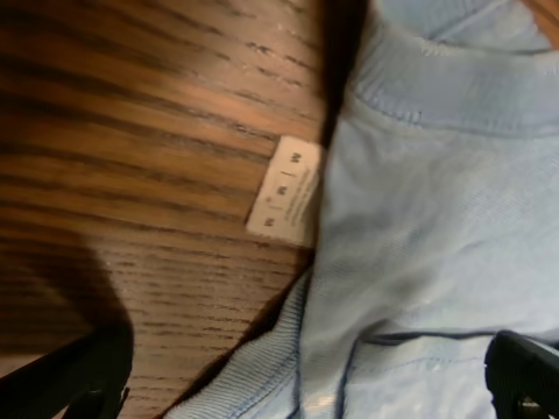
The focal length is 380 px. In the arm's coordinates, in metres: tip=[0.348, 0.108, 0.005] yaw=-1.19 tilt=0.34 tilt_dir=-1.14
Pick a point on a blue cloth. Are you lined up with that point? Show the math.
Blue cloth: at (500, 217)
Spot straight below the gripper: (289, 307)
Offset right in the image: about 0.060 m
Offset up in the image: about 0.023 m
Image right, in the arm's axes = (cos(yaw), sin(yaw)) = (cos(-1.19), sin(-1.19)) = (0.372, -0.928)
Image up, in the arm's axes = (-sin(yaw), cos(yaw)) = (0.928, 0.372)
Move = offset right * image right + offset up * image up = 0.060 * (0.372, -0.928) + 0.023 * (0.928, 0.372) = (0.044, -0.047) m
Target = tip + move = (0.348, 0.108) + (0.044, -0.047) = (0.392, 0.061) m
Distance to move = sqrt(0.044^2 + (-0.047)^2) = 0.064 m
Lined up (within 0.02 m)? 0.064 >= 0.02, so no
